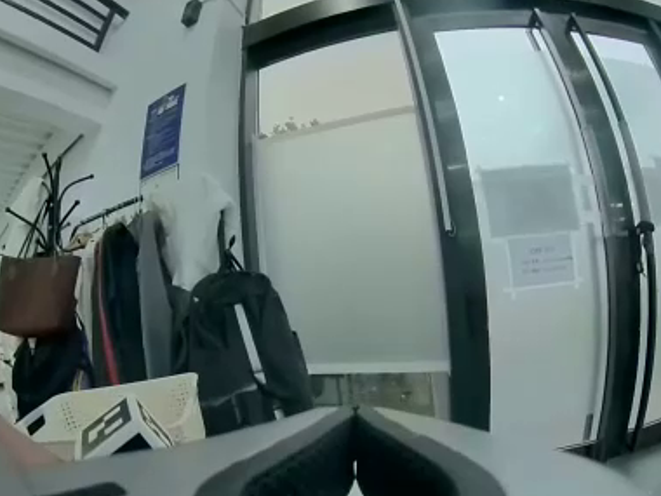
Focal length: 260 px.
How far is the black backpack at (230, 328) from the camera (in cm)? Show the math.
Actual size ~ 27.8 cm
Opposite edges: (187, 340), (283, 314)
Size in pixels = sqrt((283 - 187)**2 + (340 - 314)**2) = 99 px
Depth = focal length * actual size / size in pixels = 260 * 27.8 / 99 = 73.0 cm
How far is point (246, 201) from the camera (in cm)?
123.0
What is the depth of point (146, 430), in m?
0.144
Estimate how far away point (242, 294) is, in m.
0.768
